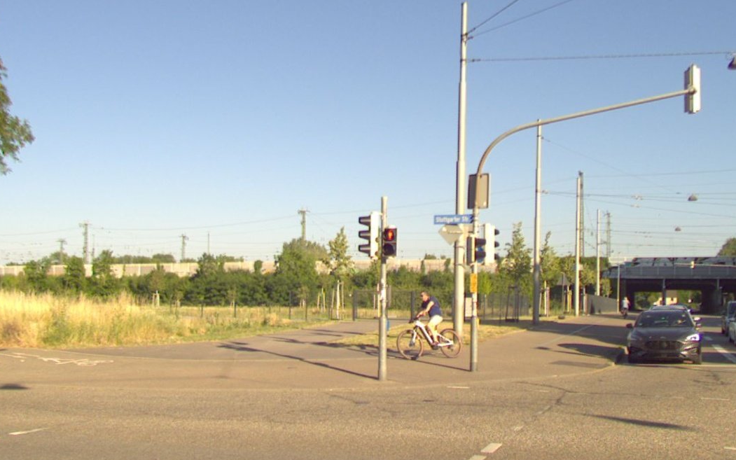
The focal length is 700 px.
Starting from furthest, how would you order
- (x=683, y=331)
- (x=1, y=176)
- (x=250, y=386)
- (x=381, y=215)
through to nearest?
1. (x=1, y=176)
2. (x=683, y=331)
3. (x=381, y=215)
4. (x=250, y=386)

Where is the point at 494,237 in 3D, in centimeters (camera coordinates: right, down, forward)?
(275, 16, 1559)

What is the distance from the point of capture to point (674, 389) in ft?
40.1

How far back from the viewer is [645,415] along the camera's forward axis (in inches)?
363

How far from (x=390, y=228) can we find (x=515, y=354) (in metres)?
7.68

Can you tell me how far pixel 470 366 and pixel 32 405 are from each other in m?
9.73

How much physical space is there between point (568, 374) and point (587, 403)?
4.96 metres

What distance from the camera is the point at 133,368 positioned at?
49.9 feet

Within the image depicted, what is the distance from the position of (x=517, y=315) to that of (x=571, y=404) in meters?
29.9

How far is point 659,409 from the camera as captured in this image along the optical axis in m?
9.58

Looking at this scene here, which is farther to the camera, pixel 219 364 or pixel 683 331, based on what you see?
pixel 683 331

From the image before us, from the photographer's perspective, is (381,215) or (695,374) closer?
(381,215)

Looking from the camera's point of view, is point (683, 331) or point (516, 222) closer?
point (683, 331)

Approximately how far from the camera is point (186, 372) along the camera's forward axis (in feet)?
47.5

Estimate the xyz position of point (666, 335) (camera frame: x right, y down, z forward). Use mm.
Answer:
(7743, 2709, 18498)

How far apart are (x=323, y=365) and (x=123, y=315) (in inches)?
425

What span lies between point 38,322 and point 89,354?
3.60m

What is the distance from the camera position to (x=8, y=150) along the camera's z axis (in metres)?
27.0

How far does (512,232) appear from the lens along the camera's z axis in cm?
3997

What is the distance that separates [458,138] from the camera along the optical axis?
73.8 ft

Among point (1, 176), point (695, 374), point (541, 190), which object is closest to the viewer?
point (695, 374)

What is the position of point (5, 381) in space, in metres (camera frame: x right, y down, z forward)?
(-7.22, 2.92, 13.39)

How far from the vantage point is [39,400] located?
10.2 m
